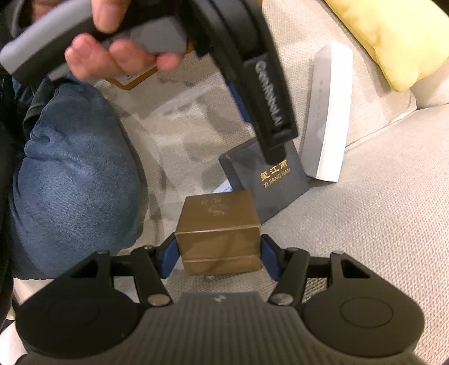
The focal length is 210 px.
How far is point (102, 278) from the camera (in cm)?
6.1
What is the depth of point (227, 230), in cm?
12.5
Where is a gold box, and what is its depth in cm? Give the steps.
Pixel: (217, 233)
Edges: (176, 238), (260, 229)
Size in the image = sqrt((260 - 176)^2 + (238 - 229)^2) = 84 px
Real size ≈ 5.2 cm
Depth = focal length * real size / size in the image = 210 * 5.2 / 84 = 13.0 cm
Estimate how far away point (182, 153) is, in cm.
25.6
